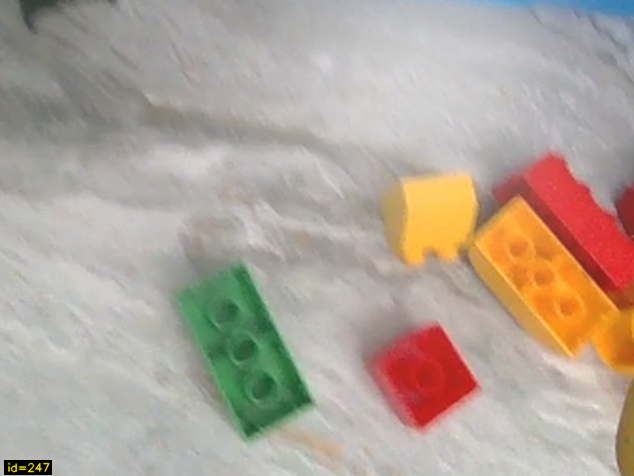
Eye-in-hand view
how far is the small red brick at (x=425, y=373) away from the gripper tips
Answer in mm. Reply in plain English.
The small red brick at (x=425, y=373) lies roughly 230 mm from the fingertips.
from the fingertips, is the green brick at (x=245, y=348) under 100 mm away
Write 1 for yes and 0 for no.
0
